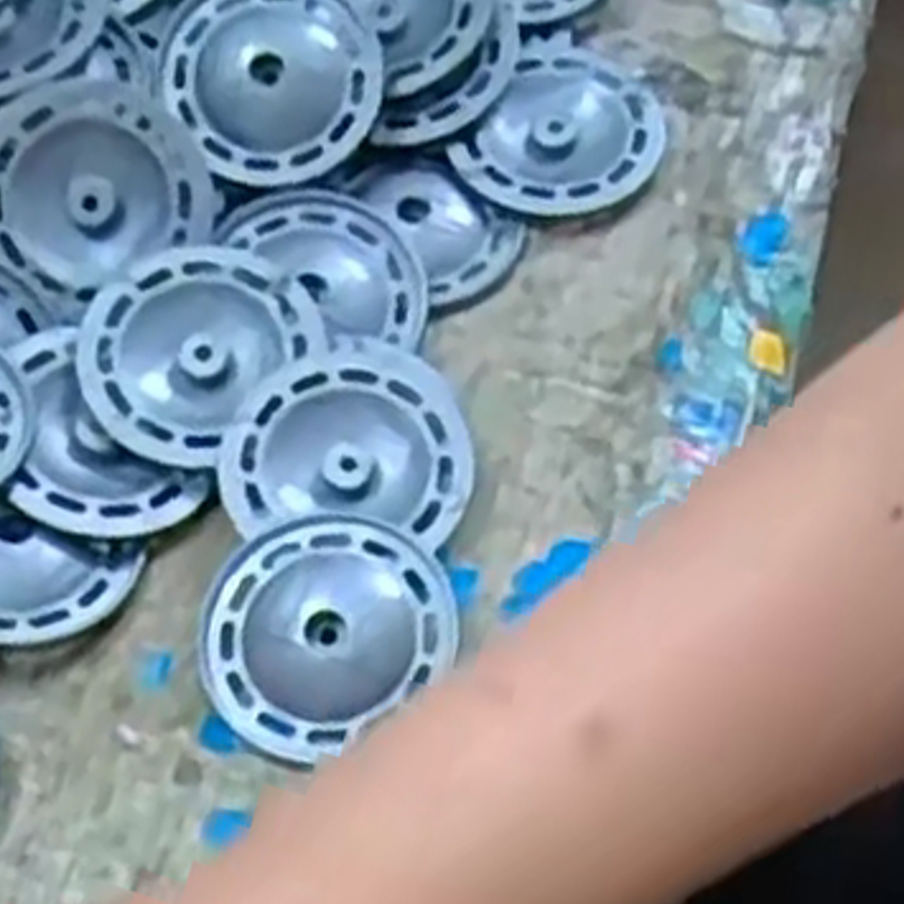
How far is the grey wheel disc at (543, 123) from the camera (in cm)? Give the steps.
Endpoints: (619, 66), (504, 212)
Actual size ≈ 4.9 cm
Apparent size = sqrt((619 - 504)^2 + (212 - 66)^2) = 186 px
Focal length ≈ 1780 px
Distance from the camera = focal length * actual size / apparent size = 1780 * 4.9 / 186 = 46.9 cm
